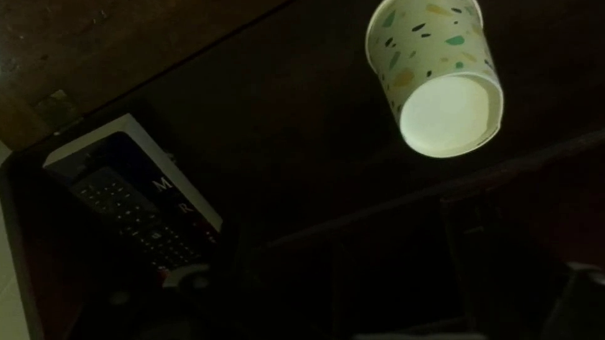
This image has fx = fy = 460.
From this vantage point, how far off is the spot at 50,88? (Unit: m) A rough figure will do.
Its depth is about 0.41 meters.

From this vantage point, how far off is the spot at 561,249? (Unit: m) A rough figure will do.
Its depth is about 0.37 meters.

From this vantage point, how far off is the spot at 564,23? (Unit: m) A rough figure will do.
Its depth is about 0.35 meters.

From this vantage point, how far off is the spot at 330,163? (Unit: m) A rough figure will do.
Its depth is about 0.45 meters.

From this vantage point, how far off is the spot at 244,151? (Unit: m) A rough figure will do.
Its depth is about 0.44 meters.

From this vantage point, how far off is the spot at 116,178? (Unit: m) A rough figure will do.
Its depth is about 0.40 meters.

does the camera sit more than 0.2 meters from the spot at 72,19
Yes.

